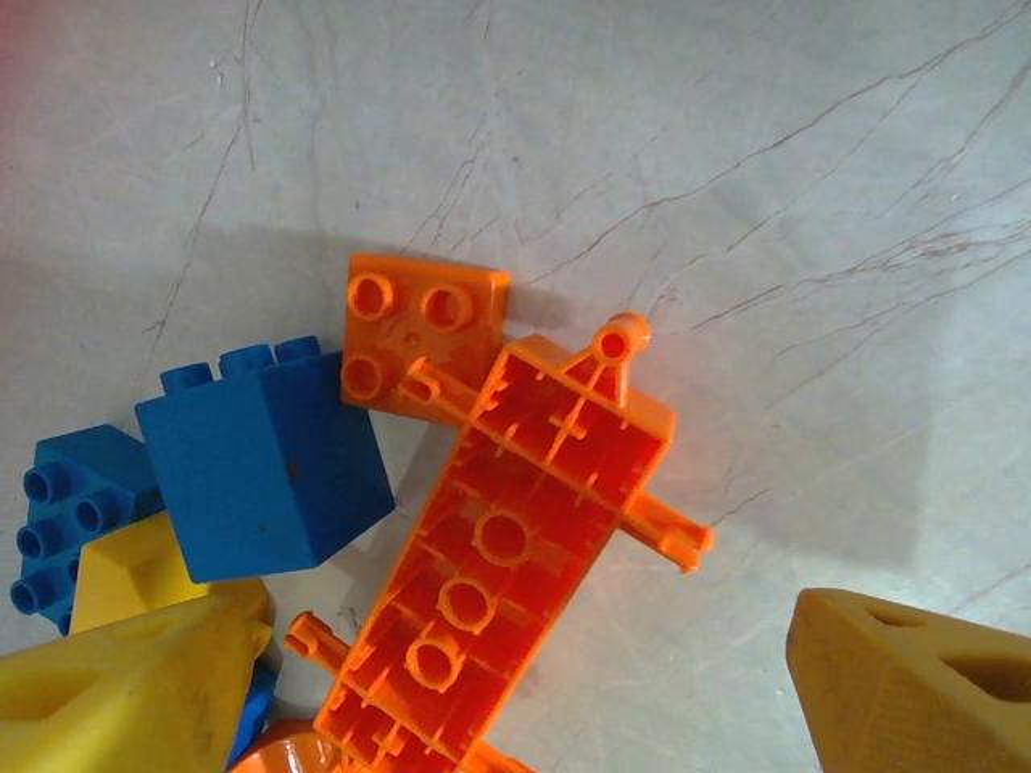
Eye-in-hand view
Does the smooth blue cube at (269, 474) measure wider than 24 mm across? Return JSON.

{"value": true}

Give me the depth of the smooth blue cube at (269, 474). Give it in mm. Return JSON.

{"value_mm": 117}

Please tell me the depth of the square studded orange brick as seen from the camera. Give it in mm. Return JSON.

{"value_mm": 123}

